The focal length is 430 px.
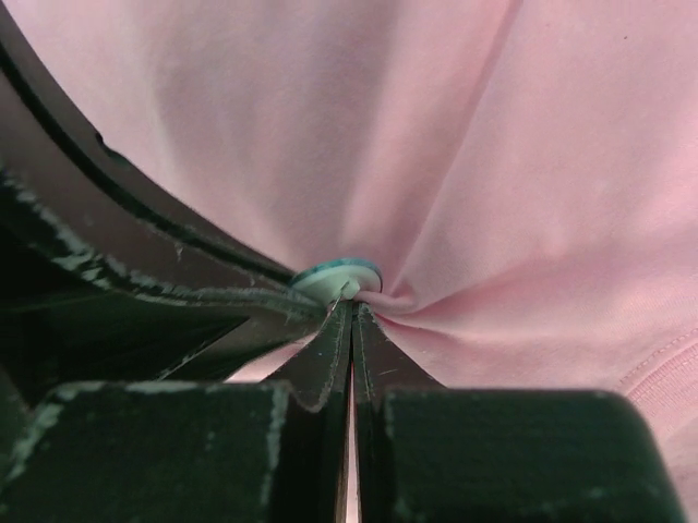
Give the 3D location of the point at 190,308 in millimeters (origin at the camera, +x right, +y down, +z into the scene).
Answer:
(-39, 11, 102)

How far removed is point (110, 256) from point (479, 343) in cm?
11.8

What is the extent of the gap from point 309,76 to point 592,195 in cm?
10.2

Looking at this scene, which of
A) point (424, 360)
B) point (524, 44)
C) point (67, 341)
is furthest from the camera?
point (424, 360)

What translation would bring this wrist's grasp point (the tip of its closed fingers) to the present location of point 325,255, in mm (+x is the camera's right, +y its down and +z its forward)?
(-9, -20, 8)

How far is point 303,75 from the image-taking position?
0.493ft

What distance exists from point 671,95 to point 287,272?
123 mm

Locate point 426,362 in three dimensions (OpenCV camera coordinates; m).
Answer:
(0.026, 0.035, 0.153)

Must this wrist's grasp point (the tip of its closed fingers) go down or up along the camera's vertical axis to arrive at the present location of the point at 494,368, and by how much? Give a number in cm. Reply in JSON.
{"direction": "down", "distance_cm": 1.9}

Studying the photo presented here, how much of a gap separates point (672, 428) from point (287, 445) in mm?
148

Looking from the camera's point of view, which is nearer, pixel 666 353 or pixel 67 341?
pixel 67 341

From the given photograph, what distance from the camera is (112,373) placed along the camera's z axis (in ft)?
0.324

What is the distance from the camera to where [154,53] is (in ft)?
0.535

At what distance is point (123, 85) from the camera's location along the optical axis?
16.8 centimetres

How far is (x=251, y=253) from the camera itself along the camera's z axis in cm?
11.9

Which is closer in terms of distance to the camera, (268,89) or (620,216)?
(620,216)

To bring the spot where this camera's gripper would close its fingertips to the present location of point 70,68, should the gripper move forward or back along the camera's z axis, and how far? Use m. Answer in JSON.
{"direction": "forward", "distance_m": 0.024}

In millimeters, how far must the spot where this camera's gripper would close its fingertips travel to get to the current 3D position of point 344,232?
29

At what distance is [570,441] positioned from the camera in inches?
1.25

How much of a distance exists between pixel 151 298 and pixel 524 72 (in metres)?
0.118

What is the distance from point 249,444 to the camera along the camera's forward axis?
3.2 centimetres

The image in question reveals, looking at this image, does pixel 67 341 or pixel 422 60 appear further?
pixel 422 60

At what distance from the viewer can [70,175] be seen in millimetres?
64

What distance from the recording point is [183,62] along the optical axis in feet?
0.527

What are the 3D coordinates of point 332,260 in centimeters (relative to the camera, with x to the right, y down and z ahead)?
(-0.7, -0.1, 14.6)

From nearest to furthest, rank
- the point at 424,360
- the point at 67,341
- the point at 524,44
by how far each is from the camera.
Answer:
the point at 67,341 → the point at 524,44 → the point at 424,360

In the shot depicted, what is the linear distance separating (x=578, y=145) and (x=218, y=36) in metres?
0.130
